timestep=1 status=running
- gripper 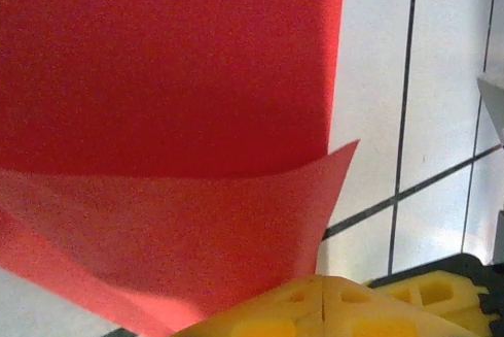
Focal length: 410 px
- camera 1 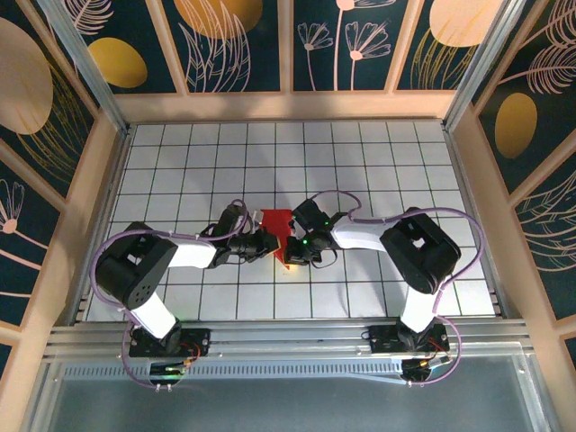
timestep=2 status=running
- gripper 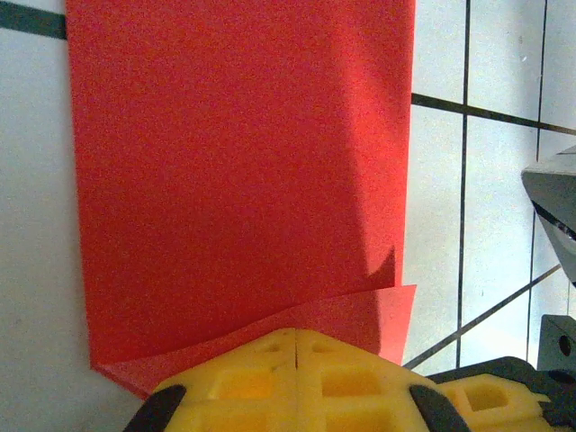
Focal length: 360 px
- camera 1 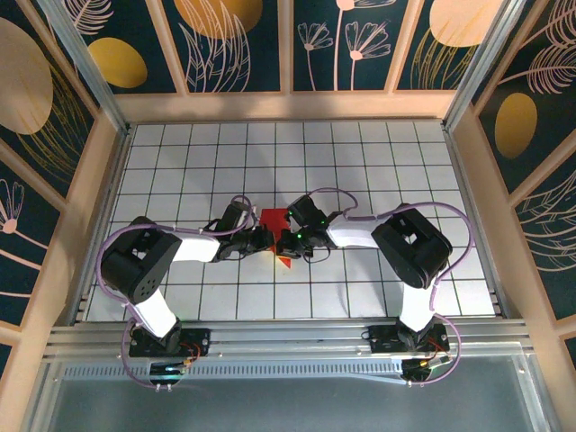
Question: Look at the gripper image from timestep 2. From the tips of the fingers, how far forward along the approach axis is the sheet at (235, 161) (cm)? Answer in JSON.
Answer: {"estimate_cm": 0.8}

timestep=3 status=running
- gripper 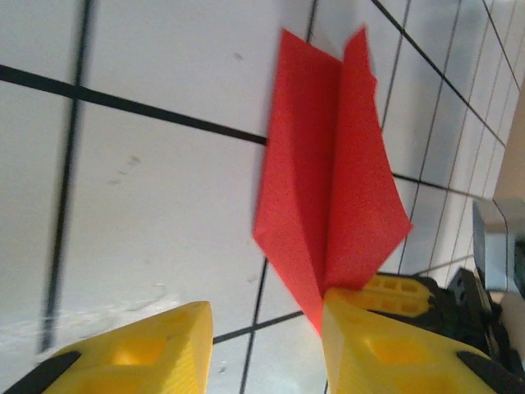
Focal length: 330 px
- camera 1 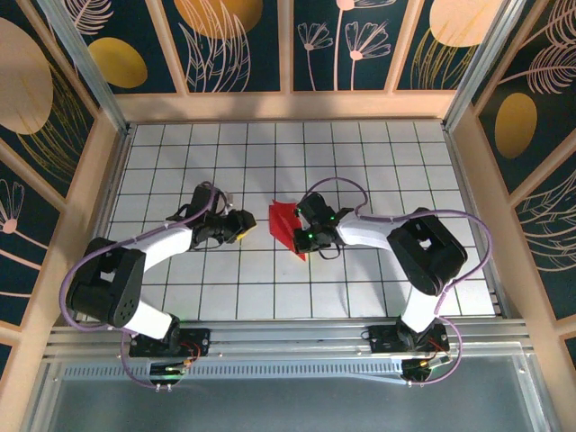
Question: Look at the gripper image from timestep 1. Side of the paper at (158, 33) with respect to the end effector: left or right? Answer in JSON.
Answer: {"estimate": "left"}

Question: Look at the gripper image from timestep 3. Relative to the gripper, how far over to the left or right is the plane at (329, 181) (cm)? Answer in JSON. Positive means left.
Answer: {"left_cm": -3.9}

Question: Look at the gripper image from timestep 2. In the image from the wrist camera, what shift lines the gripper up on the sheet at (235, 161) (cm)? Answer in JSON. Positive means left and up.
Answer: {"left_cm": 1.3, "up_cm": 4.8}

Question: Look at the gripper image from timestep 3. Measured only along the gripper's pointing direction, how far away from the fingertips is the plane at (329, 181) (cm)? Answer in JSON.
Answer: {"estimate_cm": 11.2}

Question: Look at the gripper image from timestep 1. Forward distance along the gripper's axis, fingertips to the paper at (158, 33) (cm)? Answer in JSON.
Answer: {"estimate_cm": 1.0}

